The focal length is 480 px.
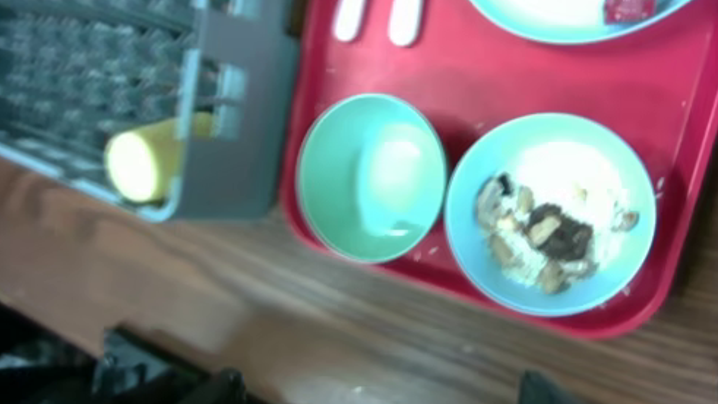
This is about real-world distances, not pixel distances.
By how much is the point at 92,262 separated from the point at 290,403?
0.331m

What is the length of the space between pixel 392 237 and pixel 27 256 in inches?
23.23

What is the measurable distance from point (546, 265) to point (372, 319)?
15.3cm

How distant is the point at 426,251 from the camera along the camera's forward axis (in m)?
0.362

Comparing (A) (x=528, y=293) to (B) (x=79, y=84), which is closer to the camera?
(A) (x=528, y=293)

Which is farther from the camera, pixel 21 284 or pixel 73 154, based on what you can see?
pixel 21 284

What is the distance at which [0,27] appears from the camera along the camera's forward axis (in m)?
0.630

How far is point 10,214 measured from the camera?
27.63 inches

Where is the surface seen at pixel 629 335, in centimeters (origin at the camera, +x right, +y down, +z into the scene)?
(17.3, 8.6, 29.2)

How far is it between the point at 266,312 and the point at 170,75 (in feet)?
0.845

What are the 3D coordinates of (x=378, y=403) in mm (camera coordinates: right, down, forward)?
(16, 169, 391)

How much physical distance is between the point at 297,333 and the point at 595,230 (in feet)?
0.886

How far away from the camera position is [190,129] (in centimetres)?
35.9

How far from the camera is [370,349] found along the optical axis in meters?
0.393

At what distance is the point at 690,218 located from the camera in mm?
263

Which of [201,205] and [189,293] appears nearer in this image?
[201,205]

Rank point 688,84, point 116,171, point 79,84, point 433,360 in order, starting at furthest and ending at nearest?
1. point 79,84
2. point 116,171
3. point 433,360
4. point 688,84

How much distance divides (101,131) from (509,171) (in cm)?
46.4

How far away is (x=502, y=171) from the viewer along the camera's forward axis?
0.320 m

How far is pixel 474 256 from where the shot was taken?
30.8 centimetres

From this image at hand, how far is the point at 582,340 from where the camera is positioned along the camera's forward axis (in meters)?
0.307

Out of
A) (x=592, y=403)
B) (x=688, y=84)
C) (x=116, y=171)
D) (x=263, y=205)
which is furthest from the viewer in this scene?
(x=263, y=205)

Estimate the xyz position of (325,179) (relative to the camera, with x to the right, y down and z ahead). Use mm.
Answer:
(-26, -17, 374)
